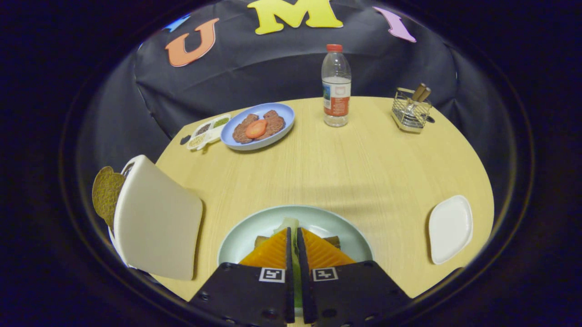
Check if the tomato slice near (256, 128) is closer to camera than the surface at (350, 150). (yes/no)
no
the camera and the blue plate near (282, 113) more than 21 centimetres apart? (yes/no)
yes
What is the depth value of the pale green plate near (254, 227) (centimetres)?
18.1
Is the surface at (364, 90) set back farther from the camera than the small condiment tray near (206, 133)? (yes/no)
yes
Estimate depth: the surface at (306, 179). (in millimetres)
255
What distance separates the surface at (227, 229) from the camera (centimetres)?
19.9
